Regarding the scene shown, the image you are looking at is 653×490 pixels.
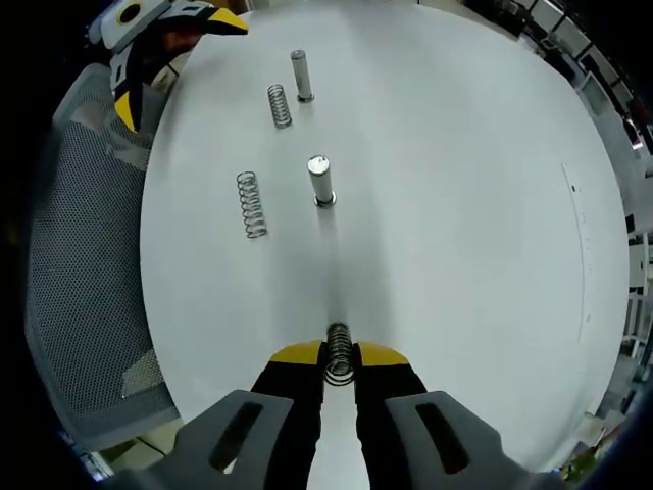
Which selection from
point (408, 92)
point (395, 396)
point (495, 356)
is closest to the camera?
point (395, 396)

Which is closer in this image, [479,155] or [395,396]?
[395,396]

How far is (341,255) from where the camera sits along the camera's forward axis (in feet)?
0.518

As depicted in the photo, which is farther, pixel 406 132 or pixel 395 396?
pixel 406 132

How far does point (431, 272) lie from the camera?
0.156 m

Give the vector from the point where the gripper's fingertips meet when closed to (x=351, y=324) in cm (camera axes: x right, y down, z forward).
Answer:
(0.8, -0.6, 2.7)

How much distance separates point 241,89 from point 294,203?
0.163m

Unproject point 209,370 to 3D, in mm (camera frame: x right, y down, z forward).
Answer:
(-113, 109, 149)

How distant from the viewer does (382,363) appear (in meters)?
0.082

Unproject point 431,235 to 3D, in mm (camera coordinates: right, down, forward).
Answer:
(76, -11, 159)

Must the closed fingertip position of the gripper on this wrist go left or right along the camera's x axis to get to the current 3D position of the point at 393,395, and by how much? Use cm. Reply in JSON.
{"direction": "right", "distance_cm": 1.7}

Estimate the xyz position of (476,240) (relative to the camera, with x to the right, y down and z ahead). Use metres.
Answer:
(0.123, -0.008, 0.158)

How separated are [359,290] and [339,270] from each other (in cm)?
2.1

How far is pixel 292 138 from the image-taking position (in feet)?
0.551

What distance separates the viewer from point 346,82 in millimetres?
175

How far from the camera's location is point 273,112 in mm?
169

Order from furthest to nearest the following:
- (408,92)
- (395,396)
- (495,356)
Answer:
1. (408,92)
2. (495,356)
3. (395,396)

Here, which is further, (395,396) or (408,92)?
(408,92)

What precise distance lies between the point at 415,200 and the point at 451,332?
0.113 metres

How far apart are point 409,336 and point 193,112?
1.054ft

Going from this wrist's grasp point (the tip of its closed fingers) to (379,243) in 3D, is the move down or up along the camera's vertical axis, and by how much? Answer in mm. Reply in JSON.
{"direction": "up", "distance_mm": 66}

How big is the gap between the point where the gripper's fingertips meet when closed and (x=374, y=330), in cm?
3.7

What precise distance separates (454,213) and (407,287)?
75 mm

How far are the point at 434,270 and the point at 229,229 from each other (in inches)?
6.58

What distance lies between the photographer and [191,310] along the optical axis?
0.506 ft

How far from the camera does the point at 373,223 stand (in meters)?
0.160

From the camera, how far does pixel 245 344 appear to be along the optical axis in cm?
15.1
